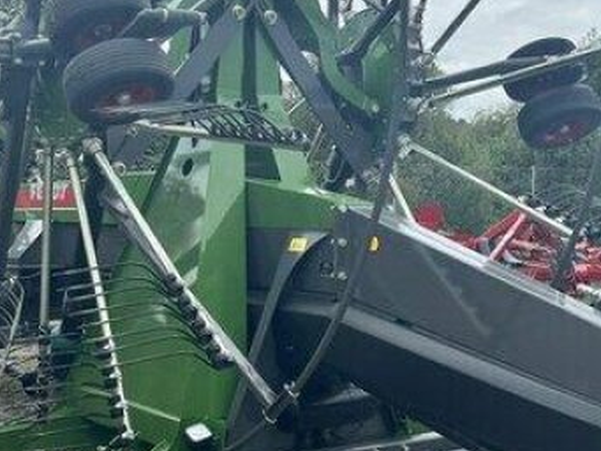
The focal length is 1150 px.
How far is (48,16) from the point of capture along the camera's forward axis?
14.2ft

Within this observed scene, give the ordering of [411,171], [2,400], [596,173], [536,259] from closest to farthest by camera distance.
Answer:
1. [596,173]
2. [2,400]
3. [536,259]
4. [411,171]

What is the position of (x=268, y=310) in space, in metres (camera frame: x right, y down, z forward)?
(-0.12, 0.31, 4.20)

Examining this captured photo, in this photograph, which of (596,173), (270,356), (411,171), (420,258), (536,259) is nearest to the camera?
(596,173)

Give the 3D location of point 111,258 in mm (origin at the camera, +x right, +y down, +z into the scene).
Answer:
(-796, 137, 4833)

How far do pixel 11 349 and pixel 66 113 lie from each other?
1073mm

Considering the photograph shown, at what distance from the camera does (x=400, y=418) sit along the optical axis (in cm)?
466

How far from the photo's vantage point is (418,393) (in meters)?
3.65

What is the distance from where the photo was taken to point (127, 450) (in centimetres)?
437

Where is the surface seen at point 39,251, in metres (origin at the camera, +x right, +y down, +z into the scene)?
(-1.26, 0.12, 5.51)

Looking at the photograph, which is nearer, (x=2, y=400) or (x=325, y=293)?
(x=325, y=293)

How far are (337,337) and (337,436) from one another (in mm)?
755

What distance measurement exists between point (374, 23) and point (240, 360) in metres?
1.67

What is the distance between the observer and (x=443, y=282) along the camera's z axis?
11.6ft

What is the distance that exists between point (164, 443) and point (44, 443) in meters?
1.00

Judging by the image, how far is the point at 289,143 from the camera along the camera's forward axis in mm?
4308

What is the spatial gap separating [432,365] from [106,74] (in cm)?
140

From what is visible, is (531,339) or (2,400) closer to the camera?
(531,339)

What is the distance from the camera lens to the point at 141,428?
4481 millimetres

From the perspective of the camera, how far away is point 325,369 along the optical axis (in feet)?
13.7

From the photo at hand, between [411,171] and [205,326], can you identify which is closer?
[205,326]

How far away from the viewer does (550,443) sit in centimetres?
328

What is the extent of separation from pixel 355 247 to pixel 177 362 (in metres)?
0.93
